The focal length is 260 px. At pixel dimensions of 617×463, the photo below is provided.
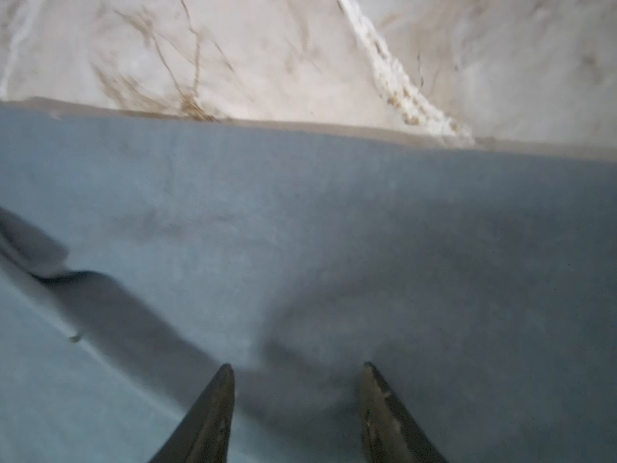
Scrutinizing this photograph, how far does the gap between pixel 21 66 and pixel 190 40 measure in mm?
151

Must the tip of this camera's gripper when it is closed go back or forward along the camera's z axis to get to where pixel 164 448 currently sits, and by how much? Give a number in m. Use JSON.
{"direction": "back", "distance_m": 0.035}

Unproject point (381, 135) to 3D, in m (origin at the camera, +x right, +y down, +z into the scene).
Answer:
(0.030, -0.038, 0.110)

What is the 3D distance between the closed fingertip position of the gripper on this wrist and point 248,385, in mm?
27

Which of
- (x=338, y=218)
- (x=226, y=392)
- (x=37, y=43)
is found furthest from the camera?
(x=37, y=43)

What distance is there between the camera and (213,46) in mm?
137

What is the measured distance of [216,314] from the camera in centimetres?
11.5

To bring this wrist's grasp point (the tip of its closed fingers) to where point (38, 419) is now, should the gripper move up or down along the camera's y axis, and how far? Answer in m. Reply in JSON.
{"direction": "down", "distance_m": 0.047}

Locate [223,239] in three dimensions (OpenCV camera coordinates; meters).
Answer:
(-0.039, 0.004, 0.117)

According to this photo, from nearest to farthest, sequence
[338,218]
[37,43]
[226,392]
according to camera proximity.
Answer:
[226,392] → [338,218] → [37,43]

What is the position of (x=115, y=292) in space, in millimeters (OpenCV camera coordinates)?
(-97, 29, 127)

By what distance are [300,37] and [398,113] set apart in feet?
0.198

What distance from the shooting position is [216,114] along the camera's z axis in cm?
13.2

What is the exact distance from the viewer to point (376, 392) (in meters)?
0.079

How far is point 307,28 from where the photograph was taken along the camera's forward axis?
0.407 feet

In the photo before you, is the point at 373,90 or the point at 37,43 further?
the point at 37,43

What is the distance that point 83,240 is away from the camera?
134 mm

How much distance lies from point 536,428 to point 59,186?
239mm

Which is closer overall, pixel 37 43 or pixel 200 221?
pixel 200 221

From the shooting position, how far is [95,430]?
0.126 meters

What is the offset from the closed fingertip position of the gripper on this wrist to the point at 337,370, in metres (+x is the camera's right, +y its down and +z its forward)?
(0.016, 0.001, 0.007)

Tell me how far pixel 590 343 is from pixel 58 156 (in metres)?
0.253

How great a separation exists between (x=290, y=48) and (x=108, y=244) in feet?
0.420

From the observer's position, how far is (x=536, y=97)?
0.097 m

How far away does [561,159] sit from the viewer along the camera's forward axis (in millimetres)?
90

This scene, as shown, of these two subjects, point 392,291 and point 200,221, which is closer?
point 392,291
